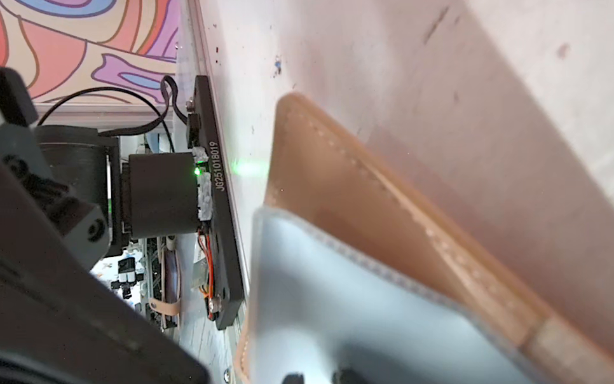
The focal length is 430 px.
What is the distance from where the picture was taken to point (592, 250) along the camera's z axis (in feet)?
0.207

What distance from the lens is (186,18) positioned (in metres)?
0.487

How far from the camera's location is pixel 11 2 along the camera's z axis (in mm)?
502

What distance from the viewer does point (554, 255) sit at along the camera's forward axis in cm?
6.9

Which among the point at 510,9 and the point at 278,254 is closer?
the point at 510,9

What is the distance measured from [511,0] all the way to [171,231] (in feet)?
1.010

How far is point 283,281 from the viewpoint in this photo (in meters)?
0.102

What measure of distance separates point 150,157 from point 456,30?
28.7 cm

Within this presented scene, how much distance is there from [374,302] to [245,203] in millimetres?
200

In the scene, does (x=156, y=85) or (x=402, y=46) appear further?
(x=156, y=85)

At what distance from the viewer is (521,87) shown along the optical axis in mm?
70

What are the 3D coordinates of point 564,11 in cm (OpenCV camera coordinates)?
(3.9, -2.6, 6.1)

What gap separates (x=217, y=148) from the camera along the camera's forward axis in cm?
34.1

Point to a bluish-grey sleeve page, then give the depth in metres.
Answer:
(391, 319), 0.082 metres

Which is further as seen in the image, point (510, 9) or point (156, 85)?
point (156, 85)

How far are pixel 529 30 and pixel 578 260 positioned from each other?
35mm

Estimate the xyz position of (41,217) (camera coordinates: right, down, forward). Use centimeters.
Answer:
(-5.6, 0.5, 9.3)

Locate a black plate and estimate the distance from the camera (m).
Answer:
(219, 200), 0.318 m

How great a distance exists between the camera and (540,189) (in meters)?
0.070
